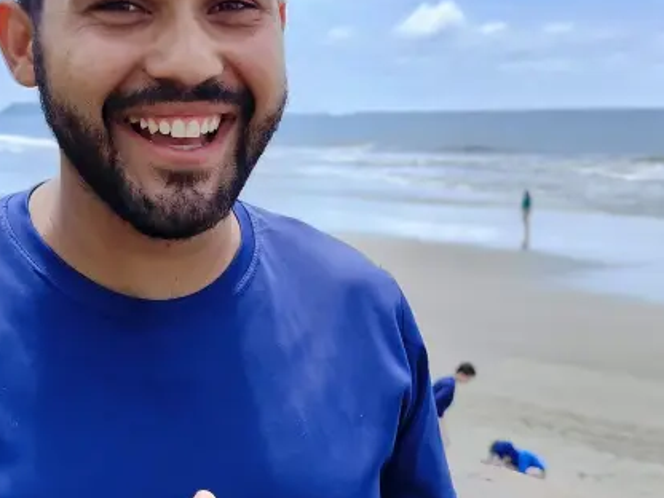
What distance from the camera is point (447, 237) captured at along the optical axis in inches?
944

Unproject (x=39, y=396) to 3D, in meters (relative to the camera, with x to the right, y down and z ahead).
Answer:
(-0.28, 0.14, 1.12)

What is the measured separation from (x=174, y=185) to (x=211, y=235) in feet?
0.33

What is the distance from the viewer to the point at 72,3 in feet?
3.86

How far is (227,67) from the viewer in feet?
4.01

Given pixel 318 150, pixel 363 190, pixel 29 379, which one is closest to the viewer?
pixel 29 379

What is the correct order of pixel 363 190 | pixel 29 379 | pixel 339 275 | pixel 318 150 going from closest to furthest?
pixel 29 379, pixel 339 275, pixel 363 190, pixel 318 150

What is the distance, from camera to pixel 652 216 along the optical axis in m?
27.8

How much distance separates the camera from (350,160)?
171 ft

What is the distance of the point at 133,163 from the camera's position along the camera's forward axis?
1192 millimetres

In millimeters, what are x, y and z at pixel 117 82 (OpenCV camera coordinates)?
(-216, -169, 1182)

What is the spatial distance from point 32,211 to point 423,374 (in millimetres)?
500

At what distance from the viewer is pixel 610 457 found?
30.8 feet

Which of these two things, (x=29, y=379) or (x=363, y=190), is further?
(x=363, y=190)

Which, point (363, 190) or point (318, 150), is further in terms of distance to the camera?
point (318, 150)

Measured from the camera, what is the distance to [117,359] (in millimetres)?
1175

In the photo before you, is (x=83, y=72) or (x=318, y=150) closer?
(x=83, y=72)

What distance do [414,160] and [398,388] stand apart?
165 feet

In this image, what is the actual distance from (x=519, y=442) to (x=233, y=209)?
27.9ft

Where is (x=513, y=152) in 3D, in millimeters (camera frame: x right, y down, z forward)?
(8485, -4586, 58317)

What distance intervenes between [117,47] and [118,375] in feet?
1.09

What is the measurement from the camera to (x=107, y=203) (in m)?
1.21

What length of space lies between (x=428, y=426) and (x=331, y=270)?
0.72 feet
